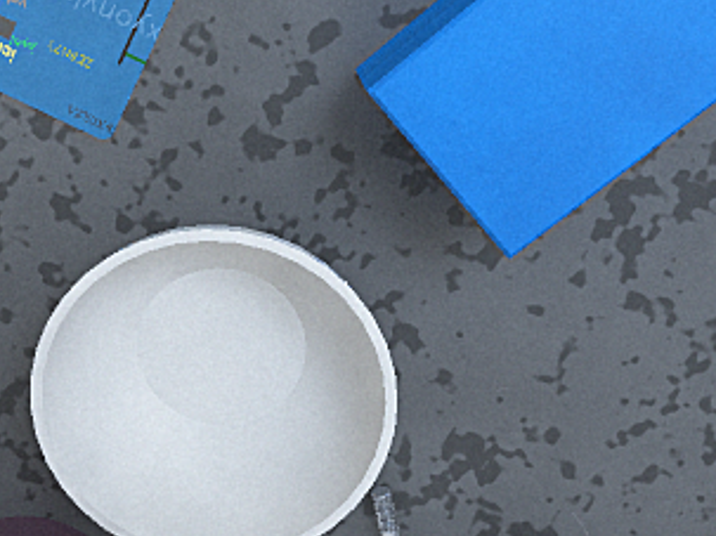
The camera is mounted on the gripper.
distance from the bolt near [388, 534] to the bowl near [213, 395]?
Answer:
About 0.070 m
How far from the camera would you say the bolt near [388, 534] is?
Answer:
About 0.308 m
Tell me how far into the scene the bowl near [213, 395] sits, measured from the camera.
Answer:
About 0.292 m
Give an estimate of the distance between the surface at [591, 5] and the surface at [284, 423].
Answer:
About 0.148 m
